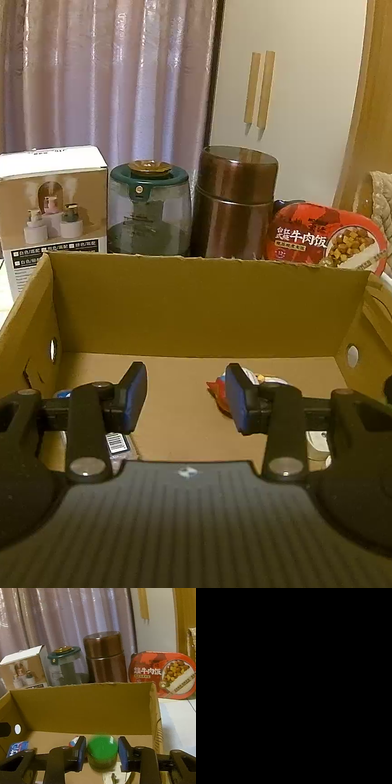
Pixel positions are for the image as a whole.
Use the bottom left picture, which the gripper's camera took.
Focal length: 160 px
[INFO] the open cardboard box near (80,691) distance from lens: 12.8 inches
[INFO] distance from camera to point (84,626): 50.0 inches
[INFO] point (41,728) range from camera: 15.9 inches
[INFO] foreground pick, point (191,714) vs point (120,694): point (120,694)
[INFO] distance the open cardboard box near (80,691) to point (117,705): 3.0 inches
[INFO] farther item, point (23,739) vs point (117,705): point (23,739)
